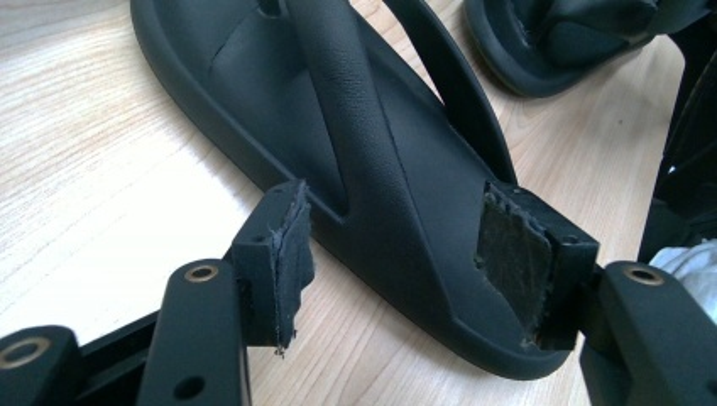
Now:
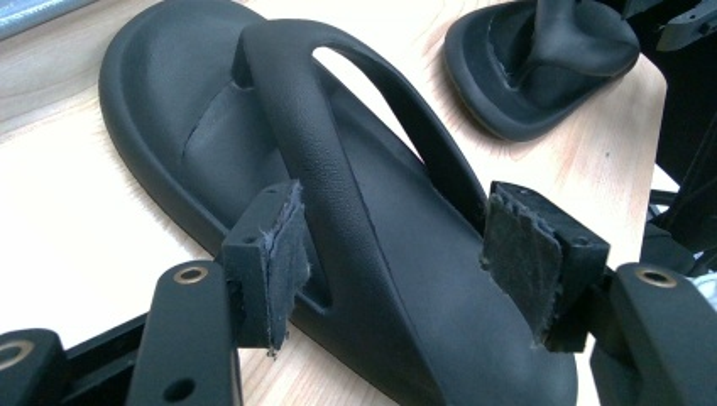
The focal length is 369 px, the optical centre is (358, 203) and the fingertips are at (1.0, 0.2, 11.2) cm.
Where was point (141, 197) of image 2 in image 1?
[168, 109]
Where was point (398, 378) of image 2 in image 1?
[409, 294]
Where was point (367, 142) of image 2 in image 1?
[386, 76]
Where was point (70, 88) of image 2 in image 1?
[101, 3]
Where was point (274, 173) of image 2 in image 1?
[297, 96]
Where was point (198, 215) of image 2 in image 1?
[223, 121]
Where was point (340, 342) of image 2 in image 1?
[355, 252]
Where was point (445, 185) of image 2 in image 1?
[462, 122]
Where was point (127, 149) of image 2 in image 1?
[157, 59]
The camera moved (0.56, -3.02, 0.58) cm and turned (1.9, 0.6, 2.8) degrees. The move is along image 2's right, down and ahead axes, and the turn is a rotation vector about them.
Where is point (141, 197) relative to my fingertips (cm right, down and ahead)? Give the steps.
In image 1: (168, 109)
Lens distortion: small
Without the rotation = (168, 109) rotated by (-1.9, -0.6, -2.8) degrees = (160, 131)
Disparity in y = 131 − 197 = -66 px
Pixels from centre = 131 − 203 = -72 px
Depth = (focal length × move down − pixels from centre × move ahead) ÷ disparity = (369 × (-3.02) − (-72) × 0.58) ÷ (-66) = (-1114.38 − (-41.76)) ÷ (-66) = -1072.62 ÷ (-66) = 16.3 cm
Right of the camera ≈ -9.8 cm
Down from the camera ≈ -0.3 cm
From the fingertips = (right, down, depth) − fingertips = (-9.8, -0.3, 16.3) − (1.0, 0.2, 11.2) = (-10.8, -0.5, 5.1) cm
Would the fingertips close on that exact spot? no
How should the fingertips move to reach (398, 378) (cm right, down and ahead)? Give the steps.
In image 1: (409, 294)
Lens distortion: small
Without the rotation = (409, 294) rotated by (-1.9, -0.6, -2.8) degrees = (410, 304)
Disparity in y = 304 − 378 = -74 px
Pixels from centre = 304 − 203 = 101 px
Depth = (focal length × move down − pixels from centre × move ahead) ÷ disparity = (369 × (-3.02) − 101 × 0.58) ÷ (-74) = (-1114.38 − 58.58) ÷ (-74) = -1172.96 ÷ (-74) = 15.9 cm
Right of the camera = (x − centre x) × depth ÷ focal length = (398 − 358) × 15.9 ÷ 369 = 1.7 cm
Down from the camera = (y − centre y) × depth ÷ focal length = (378 − 203) × 15.9 ÷ 369 = 7.5 cm
From the fingertips = (right, down, depth) − fingertips = (1.7, 7.5, 15.9) − (1.0, 0.2, 11.2) = (0.7, 7.3, 4.7) cm
Would the fingertips close on that exact spot? no
